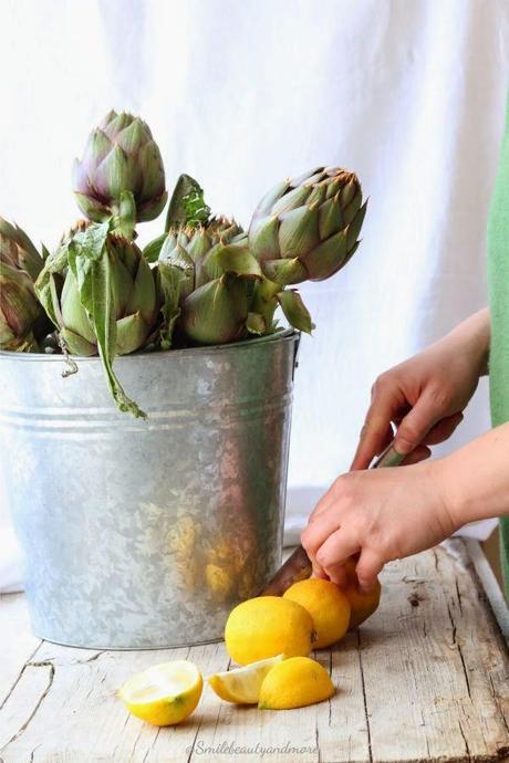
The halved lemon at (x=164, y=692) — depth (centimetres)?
135.3 centimetres
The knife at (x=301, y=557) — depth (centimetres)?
153.4 centimetres
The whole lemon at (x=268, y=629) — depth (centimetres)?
142.7 centimetres
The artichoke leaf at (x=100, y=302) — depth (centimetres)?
138.6 centimetres
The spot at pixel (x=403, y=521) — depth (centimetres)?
141.2 centimetres
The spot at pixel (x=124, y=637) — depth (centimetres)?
153.3 centimetres
